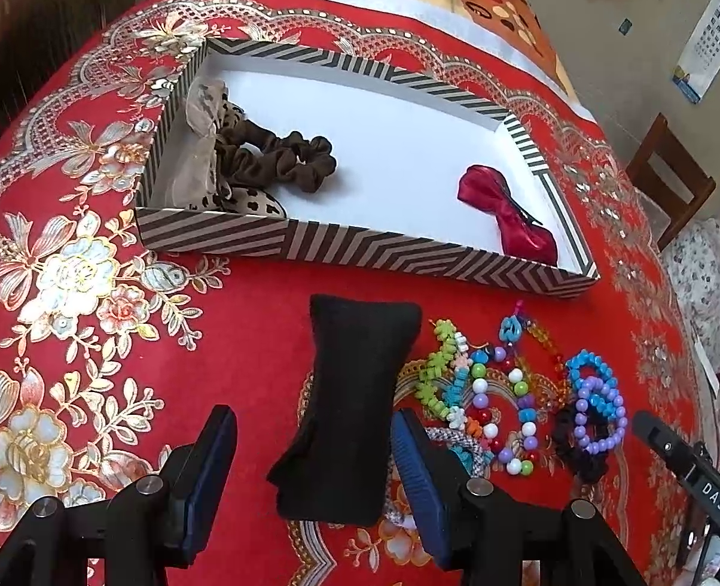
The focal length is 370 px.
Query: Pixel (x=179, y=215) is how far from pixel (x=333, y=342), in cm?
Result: I get 9.4cm.
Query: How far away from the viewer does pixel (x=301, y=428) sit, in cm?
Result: About 15.2cm.
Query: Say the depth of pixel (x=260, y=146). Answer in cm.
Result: About 22.6cm from the camera.
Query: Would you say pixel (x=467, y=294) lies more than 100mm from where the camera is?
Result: yes
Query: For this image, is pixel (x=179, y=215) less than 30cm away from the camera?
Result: yes
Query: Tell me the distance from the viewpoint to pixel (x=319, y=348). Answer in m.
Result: Roughly 0.167m from the viewpoint.
